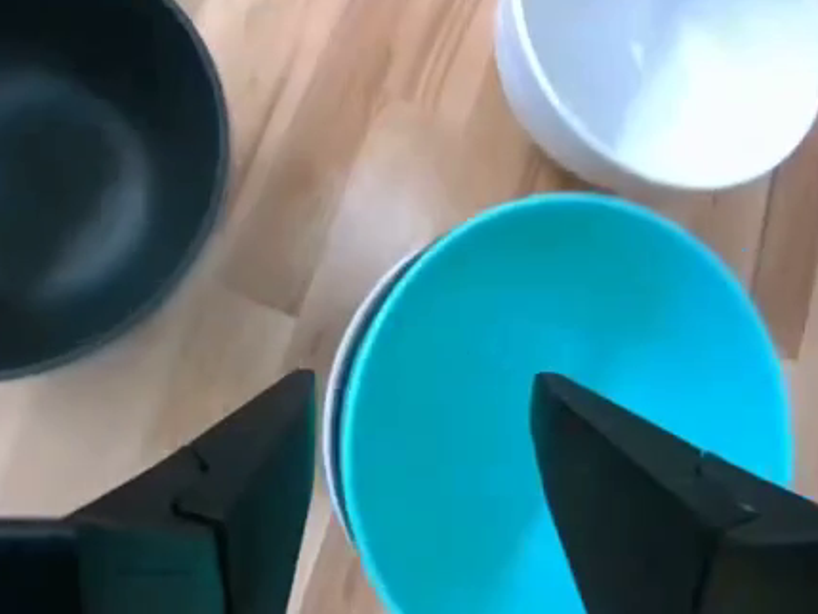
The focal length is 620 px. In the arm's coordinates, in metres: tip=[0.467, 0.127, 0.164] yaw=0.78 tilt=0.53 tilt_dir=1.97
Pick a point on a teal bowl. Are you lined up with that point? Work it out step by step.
Teal bowl: at (510, 347)
Where the gripper would land: (320, 392)
Error right in the picture ~ 0.068 m
Error up in the picture ~ 0.017 m
Picture right, in the arm's axes = (cos(yaw), sin(yaw)) = (cos(0.78), sin(0.78)) = (0.711, 0.703)
Picture up, in the arm's axes = (-sin(yaw), cos(yaw)) = (-0.703, 0.711)
Move = error right * picture right + error up * picture up = 0.068 * (0.711, 0.703) + 0.017 * (-0.703, 0.711) = (0.036, 0.060) m
Target = tip + move = (0.467, 0.127) + (0.036, 0.060) = (0.503, 0.187) m
Distance to move = sqrt(0.036**2 + 0.060**2) = 0.070 m
Lined up (within 0.02 m)? 0.070 >= 0.02, so no
